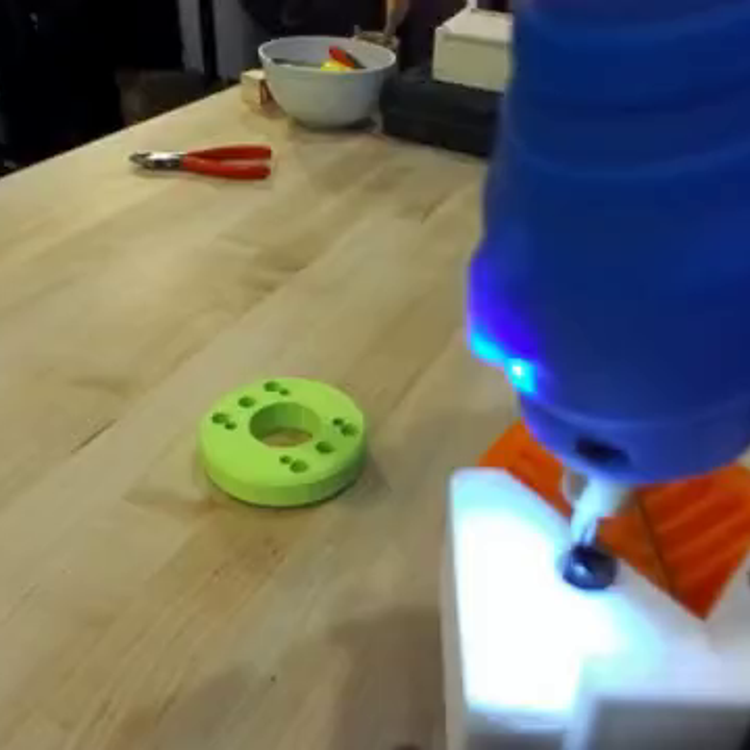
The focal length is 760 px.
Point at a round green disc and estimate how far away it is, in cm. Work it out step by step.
Position in the image: (284, 426)
Endpoints: (198, 441), (363, 441)
Size in the image = 363 − 198 = 165 px
True size ≈ 8.4 cm
Depth = focal length × true size / size in the image = 760 × 8.4 / 165 = 38.7 cm
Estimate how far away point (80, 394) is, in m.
0.438
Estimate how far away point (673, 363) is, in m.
0.098
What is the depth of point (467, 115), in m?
0.783
